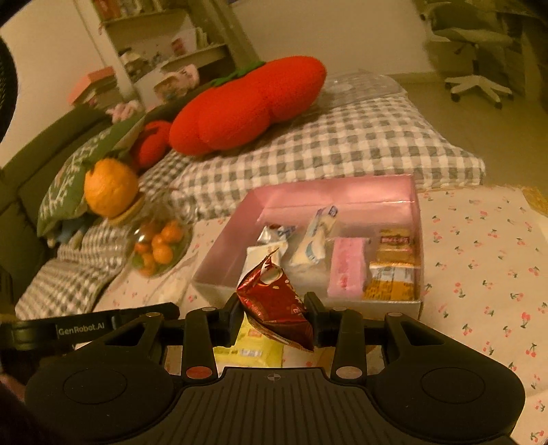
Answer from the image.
which of the red crinkled snack packet seen at (274,301) and the yellow packet seen at (255,349) does the camera see from farther away -> The yellow packet
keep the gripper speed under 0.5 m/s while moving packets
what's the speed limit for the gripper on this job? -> 0.5 m/s
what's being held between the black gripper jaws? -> a red crinkled packet
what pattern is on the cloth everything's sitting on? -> small red cherry-like print
Please report the distance between the lens and the surface at (290,350). -> 243 mm
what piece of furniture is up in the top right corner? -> chair
Camera distance of the surface at (140,210)? -> 383 mm
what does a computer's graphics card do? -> it handles drawing images and video so they can be shown on a screen.
